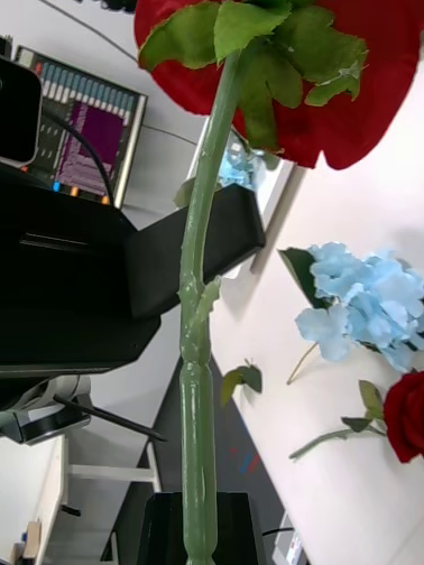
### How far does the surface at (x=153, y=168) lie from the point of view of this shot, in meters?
2.438 m

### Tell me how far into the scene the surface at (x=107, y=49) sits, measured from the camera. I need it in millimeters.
2215 mm

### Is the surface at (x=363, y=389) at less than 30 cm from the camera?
no

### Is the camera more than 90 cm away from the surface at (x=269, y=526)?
yes

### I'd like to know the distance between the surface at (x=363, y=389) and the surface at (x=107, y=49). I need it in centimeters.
224.7 cm

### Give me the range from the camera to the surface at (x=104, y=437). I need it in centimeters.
326.8 cm

